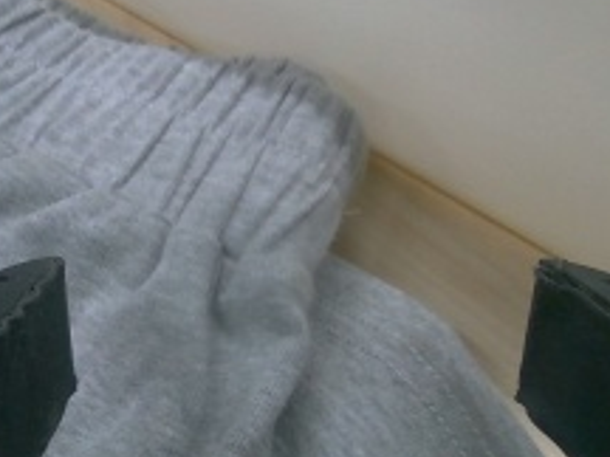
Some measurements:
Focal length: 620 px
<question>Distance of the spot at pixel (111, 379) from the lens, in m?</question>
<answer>0.121 m</answer>
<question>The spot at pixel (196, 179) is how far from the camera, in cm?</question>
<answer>16.6 cm</answer>
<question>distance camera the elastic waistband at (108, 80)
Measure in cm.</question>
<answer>19.2 cm</answer>
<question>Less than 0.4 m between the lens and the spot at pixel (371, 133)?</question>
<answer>yes</answer>
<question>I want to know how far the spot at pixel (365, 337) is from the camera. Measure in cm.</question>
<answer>13.3 cm</answer>
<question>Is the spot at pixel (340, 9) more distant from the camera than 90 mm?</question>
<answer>yes</answer>
